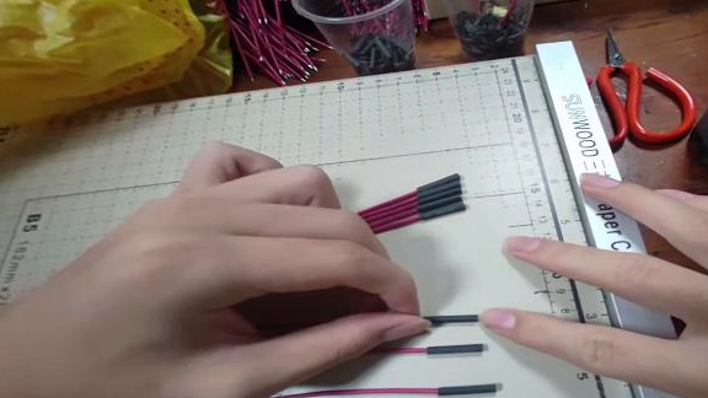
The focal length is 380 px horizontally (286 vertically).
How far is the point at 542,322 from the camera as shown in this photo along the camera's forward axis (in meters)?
0.106

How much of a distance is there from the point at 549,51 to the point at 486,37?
2.82 inches

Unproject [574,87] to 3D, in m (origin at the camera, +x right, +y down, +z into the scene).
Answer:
(0.097, -0.067, 0.165)

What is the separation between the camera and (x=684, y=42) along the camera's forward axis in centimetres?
21.9

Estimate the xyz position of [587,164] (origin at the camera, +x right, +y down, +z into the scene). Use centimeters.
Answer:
(9.1, -2.0, 14.0)

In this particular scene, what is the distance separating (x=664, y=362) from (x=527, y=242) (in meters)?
0.068

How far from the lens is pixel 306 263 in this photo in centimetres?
11.1

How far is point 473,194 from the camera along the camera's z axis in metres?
0.160

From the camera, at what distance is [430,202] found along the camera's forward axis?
0.162 meters

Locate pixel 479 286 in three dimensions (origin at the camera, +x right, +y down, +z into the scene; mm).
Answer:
(45, 43, 135)

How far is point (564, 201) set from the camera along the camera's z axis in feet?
0.467

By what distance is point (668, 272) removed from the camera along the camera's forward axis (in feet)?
0.278

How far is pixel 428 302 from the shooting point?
0.458 ft

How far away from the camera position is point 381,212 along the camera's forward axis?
0.168 meters
